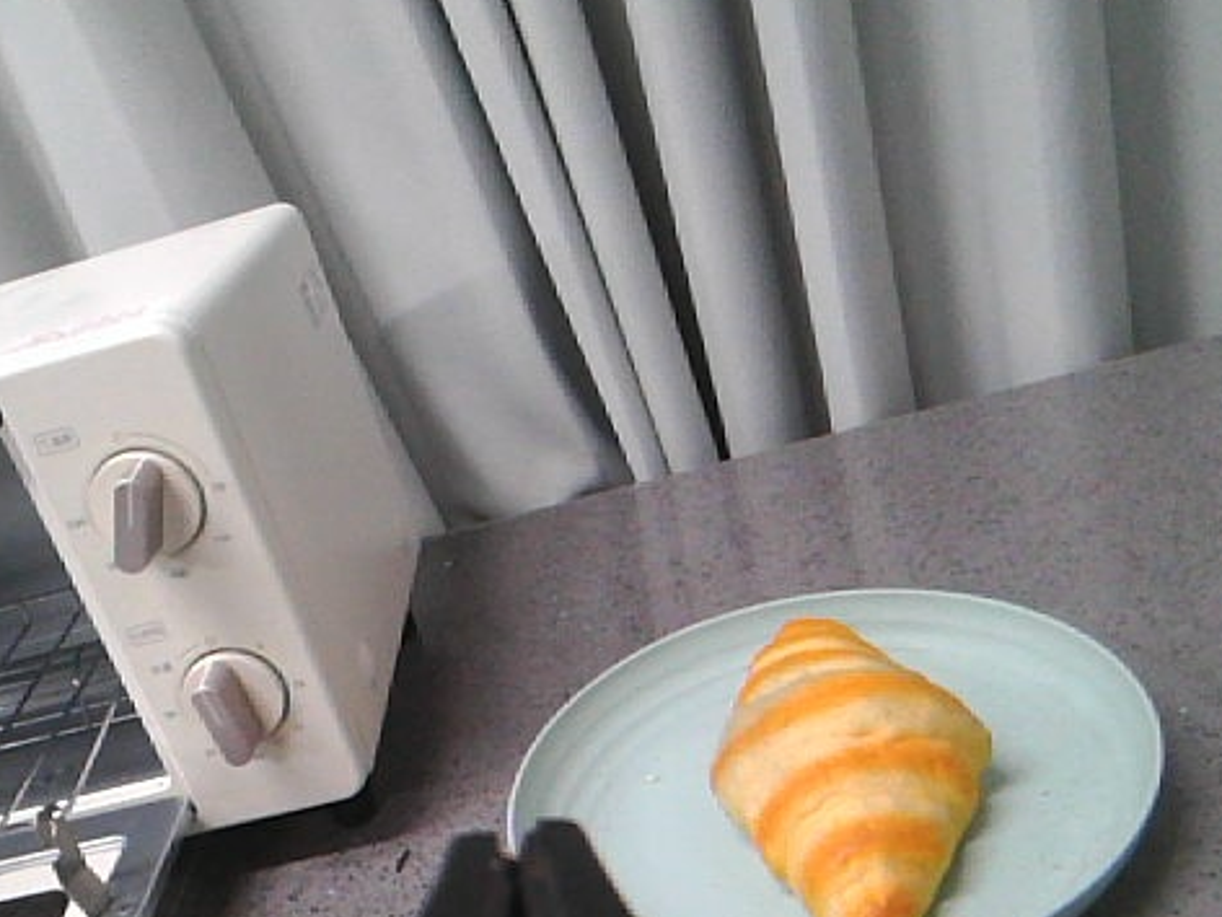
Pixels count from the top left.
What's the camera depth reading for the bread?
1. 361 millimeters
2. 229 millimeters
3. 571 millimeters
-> 1. 361 millimeters
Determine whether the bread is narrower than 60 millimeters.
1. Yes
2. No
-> 2. No
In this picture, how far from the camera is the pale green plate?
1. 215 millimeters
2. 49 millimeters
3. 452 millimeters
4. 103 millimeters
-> 3. 452 millimeters
